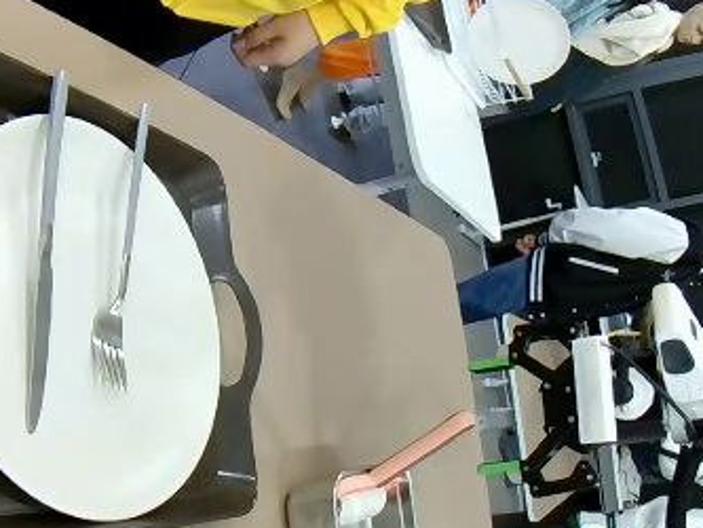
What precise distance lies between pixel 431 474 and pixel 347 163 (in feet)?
7.622

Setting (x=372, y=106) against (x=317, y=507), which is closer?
(x=317, y=507)

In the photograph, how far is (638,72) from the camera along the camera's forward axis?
4010 mm

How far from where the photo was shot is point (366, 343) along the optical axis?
88.5cm

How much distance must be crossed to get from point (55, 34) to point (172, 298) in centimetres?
21.1

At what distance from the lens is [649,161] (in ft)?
13.060

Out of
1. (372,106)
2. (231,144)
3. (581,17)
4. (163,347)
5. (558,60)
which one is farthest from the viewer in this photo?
(372,106)

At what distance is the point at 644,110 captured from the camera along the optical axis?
4007 millimetres

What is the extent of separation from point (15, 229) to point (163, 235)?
133 mm

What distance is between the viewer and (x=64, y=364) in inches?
17.03

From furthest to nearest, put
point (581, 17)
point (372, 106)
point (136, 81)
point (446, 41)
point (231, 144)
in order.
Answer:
point (372, 106) > point (581, 17) > point (446, 41) > point (231, 144) > point (136, 81)

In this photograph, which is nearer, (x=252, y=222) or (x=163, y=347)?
(x=163, y=347)

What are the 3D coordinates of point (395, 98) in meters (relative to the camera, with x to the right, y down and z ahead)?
(0.080, -0.297, 1.350)

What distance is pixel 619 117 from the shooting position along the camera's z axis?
4.071 meters

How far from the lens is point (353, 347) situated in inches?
33.46

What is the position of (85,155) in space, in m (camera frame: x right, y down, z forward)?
(-0.172, -0.074, 0.478)

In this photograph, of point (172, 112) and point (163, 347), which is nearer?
point (163, 347)

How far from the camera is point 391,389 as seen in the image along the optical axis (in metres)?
0.927

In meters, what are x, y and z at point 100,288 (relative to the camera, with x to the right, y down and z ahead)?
(-0.161, 0.013, 0.475)

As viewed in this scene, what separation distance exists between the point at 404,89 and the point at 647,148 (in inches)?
120.86

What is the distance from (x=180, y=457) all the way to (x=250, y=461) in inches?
3.57

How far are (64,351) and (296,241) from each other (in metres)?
0.368

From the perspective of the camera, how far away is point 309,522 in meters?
0.620
